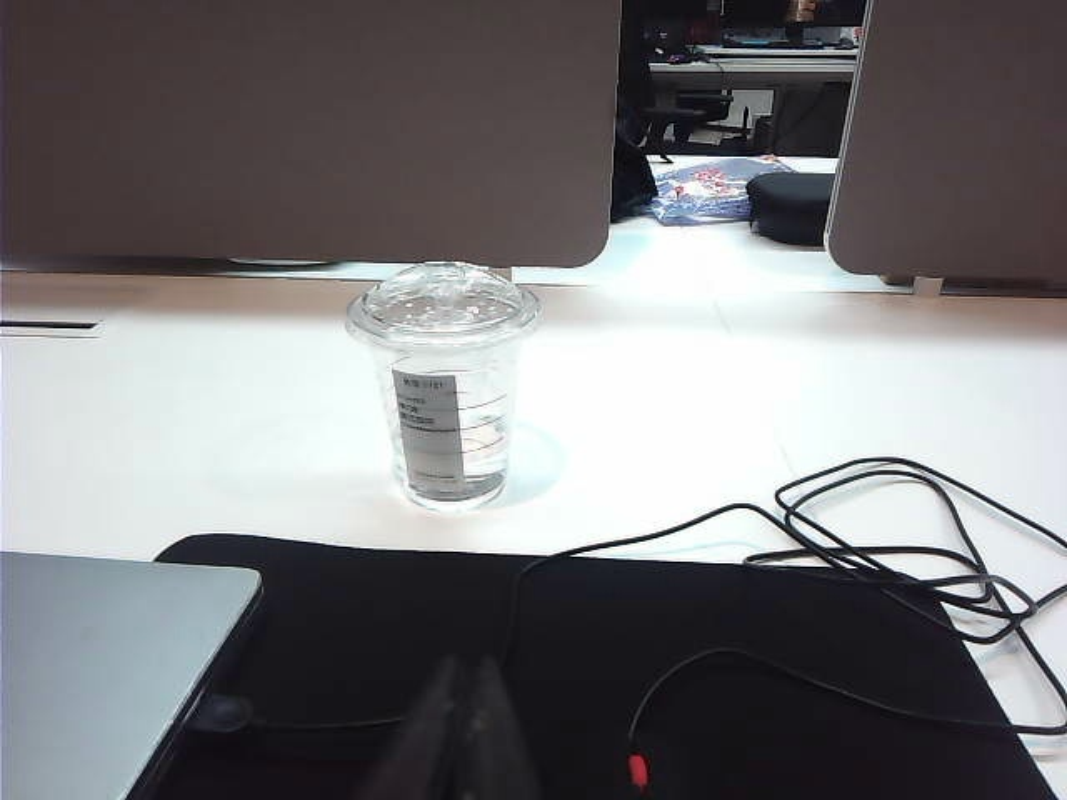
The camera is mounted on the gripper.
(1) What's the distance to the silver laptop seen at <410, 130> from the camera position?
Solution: 66.7 cm
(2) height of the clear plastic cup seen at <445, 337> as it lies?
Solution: 11.5 cm
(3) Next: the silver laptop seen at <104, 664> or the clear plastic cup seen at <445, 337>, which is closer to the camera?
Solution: The silver laptop
